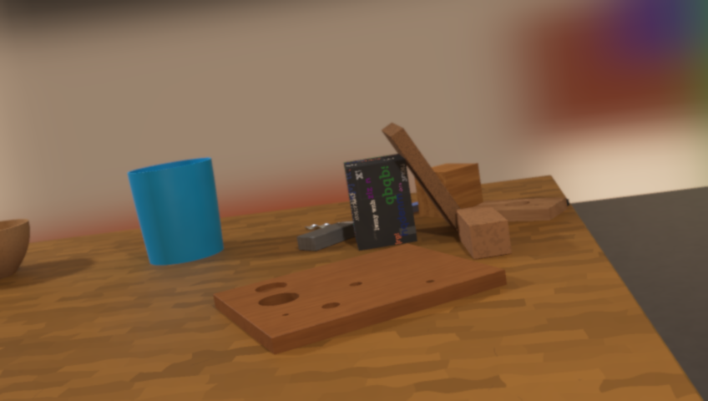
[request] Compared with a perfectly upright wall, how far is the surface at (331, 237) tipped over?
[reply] 0 deg.
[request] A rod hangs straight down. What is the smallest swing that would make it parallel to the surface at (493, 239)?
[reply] 0 deg.
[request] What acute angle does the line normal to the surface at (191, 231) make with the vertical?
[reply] 87 deg.
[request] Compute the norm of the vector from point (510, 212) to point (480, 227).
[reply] 140 millimeters.
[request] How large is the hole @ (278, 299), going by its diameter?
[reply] 32 millimeters.
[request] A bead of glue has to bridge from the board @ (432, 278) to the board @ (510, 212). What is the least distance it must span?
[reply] 128 millimeters.
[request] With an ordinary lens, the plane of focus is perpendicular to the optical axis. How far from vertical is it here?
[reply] 9 deg.
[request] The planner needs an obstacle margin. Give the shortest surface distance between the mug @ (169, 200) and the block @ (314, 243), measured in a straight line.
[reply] 107 millimeters.
